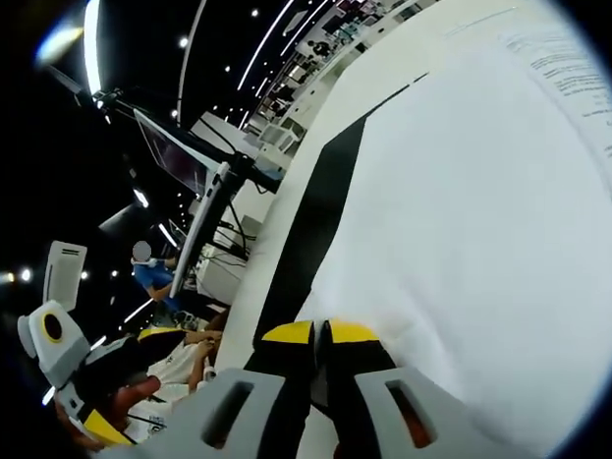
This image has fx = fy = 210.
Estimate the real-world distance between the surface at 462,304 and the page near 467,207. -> approx. 0.045 m
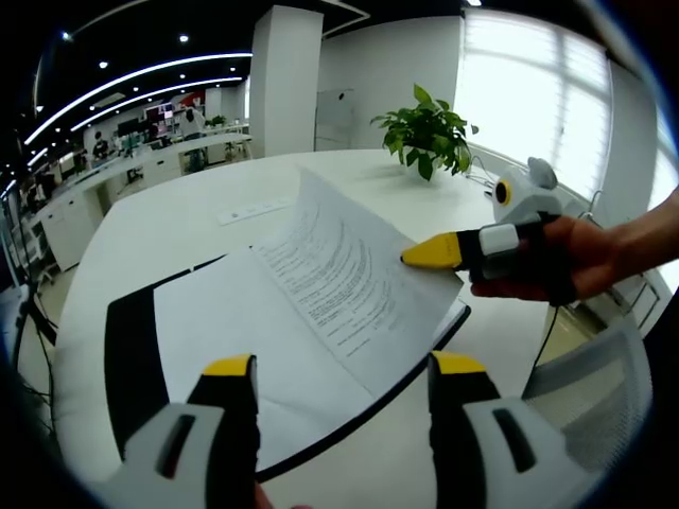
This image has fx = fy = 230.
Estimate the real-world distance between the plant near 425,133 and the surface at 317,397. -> approx. 0.832 m
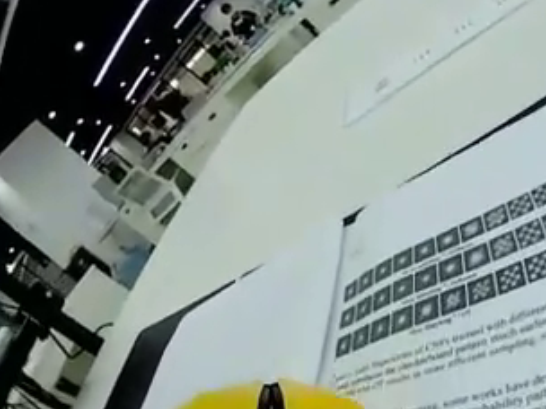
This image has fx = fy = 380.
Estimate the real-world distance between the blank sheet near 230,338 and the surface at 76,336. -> approx. 0.434 m
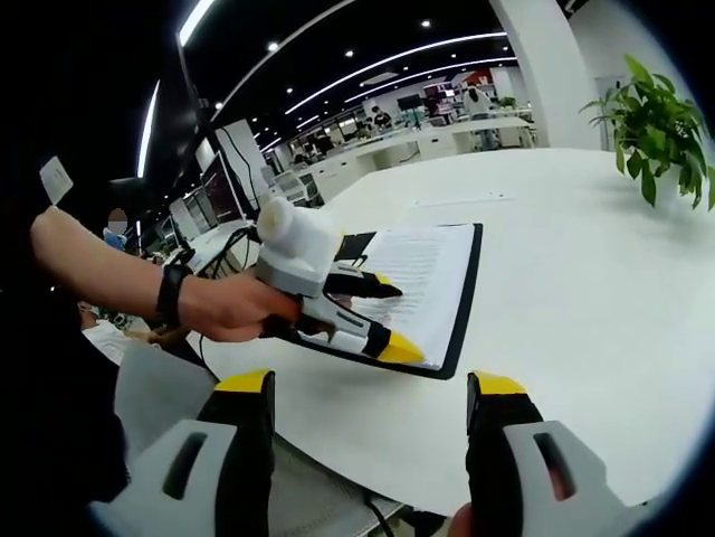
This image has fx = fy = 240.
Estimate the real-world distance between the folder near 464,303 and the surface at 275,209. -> approx. 0.242 m
